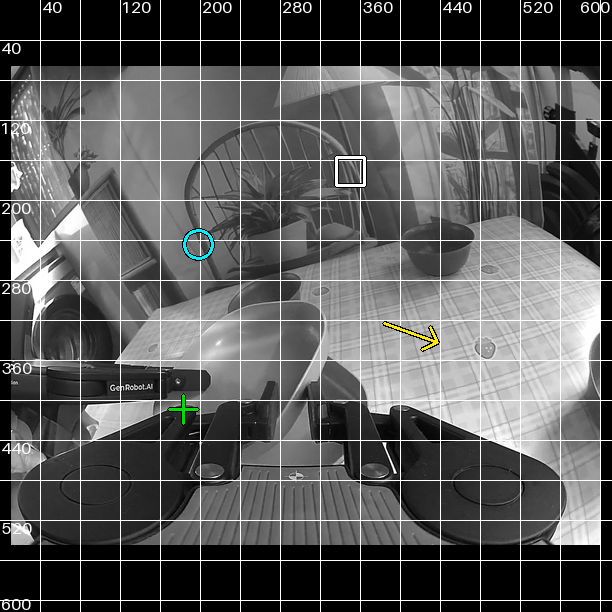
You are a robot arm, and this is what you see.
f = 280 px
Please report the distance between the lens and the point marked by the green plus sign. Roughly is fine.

8 cm

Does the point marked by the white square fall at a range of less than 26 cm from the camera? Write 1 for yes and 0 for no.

0

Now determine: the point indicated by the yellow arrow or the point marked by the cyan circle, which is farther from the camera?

The point marked by the cyan circle

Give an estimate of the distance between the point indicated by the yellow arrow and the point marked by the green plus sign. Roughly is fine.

28 cm

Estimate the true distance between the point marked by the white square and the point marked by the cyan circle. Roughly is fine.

42 cm

